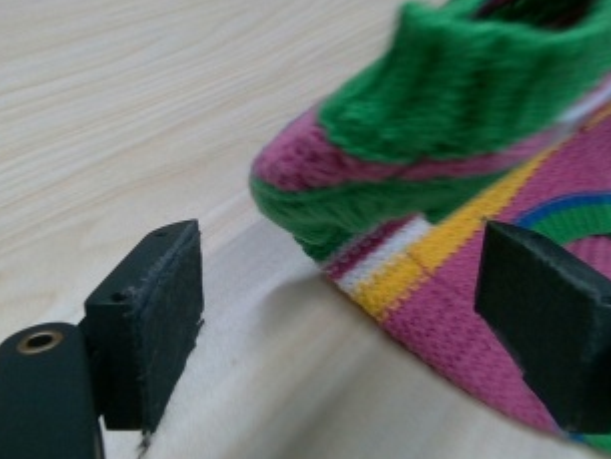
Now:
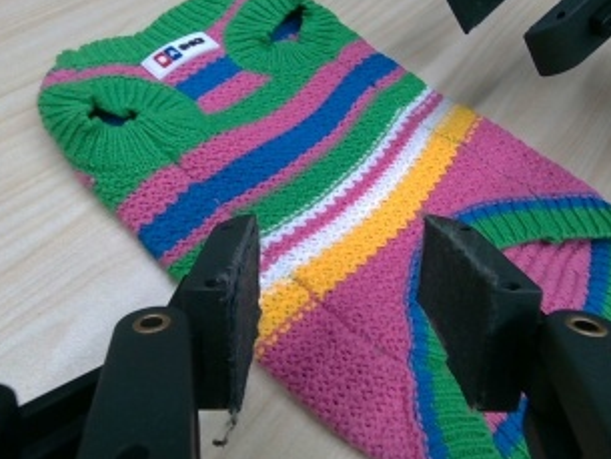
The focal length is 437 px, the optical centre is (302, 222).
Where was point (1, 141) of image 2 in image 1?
[55, 106]
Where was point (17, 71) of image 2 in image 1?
[72, 63]
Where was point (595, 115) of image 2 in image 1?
hidden
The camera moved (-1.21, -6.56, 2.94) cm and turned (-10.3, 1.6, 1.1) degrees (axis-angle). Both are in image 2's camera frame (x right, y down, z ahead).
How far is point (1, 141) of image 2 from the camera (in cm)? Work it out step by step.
Match in image 1: (55, 106)
Lens distortion: small
Without the rotation = (55, 106) rotated by (10.3, -1.6, -1.1) degrees = (18, 19)
Parallax in y = 19 - 141 = -122 px
Pixels from centre = 19 - 222 = -203 px
Depth = (focal length · move down - pixels from centre · move ahead) / parallax = (437 · (-6.56) - (-203) · 2.94) / (-122) = (-2866.72 - (-596.82)) / (-122) = -2269.9 / (-122) = 18.6 cm
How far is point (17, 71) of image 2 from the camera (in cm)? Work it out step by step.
Match in image 1: (72, 63)
Lens distortion: small
Without the rotation = (72, 63) rotated by (10.3, -1.6, -1.1) degrees = (31, -32)
Parallax in y = -32 - 71 = -103 px
Pixels from centre = -32 - 222 = -254 px
Depth = (focal length · move down - pixels from centre · move ahead) / parallax = (437 · (-6.56) - (-254) · 2.94) / (-103) = (-2866.72 - (-746.76)) / (-103) = -2119.96 / (-103) = 20.6 cm
